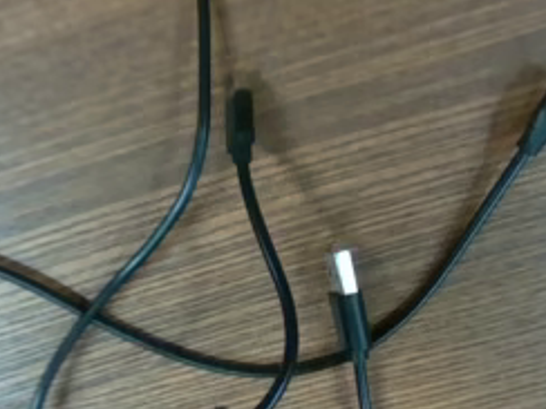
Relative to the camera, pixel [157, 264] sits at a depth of 21.6 centimeters.
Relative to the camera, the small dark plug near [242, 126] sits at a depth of 20.2 centimeters.
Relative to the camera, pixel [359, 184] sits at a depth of 21.5 centimeters.
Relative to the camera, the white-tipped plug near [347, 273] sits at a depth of 20.5 centimeters.
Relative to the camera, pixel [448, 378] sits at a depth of 21.7 centimeters.
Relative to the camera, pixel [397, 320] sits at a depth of 21.4 centimeters.
